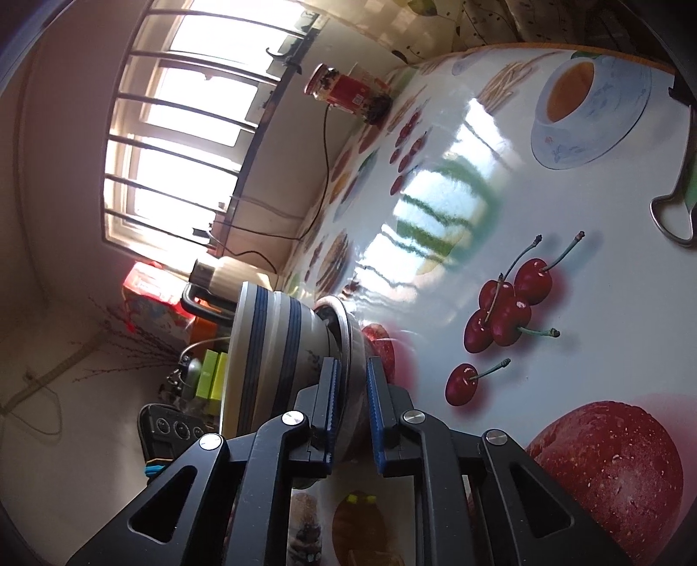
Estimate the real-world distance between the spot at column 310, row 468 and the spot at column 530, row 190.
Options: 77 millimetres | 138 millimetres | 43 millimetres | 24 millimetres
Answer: 138 millimetres
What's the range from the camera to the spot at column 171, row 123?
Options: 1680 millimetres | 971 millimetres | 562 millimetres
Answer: 562 millimetres
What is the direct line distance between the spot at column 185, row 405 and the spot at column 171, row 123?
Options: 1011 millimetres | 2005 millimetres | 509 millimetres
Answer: 1011 millimetres
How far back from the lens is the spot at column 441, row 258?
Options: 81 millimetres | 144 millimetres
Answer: 144 millimetres
